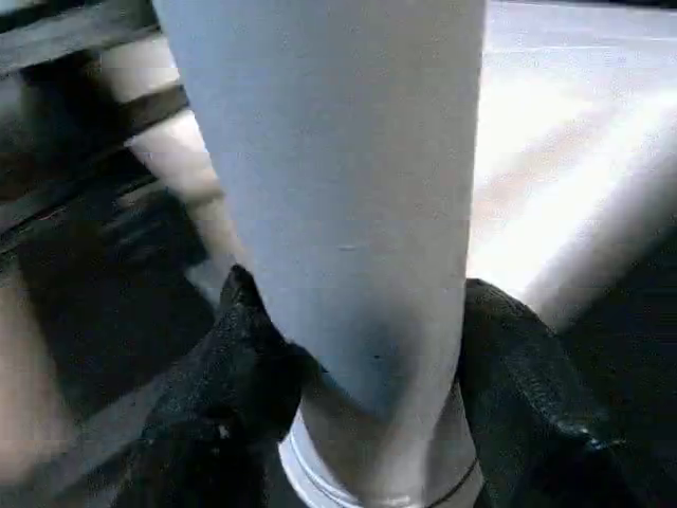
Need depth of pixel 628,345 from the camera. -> 7.2 inches
